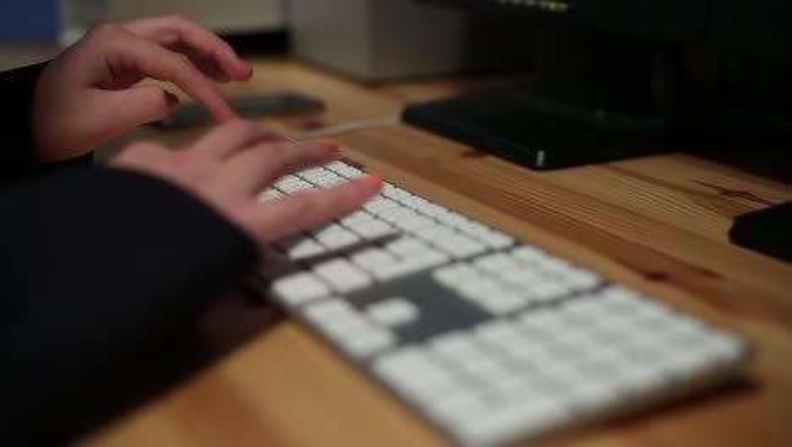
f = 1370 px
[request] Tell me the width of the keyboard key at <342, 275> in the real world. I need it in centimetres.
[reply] I'd say 1.5 centimeters.
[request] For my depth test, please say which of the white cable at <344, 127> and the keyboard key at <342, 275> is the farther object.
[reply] It's the white cable.
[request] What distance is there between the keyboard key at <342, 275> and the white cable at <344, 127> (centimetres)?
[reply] Somewhere around 35.1 centimeters.
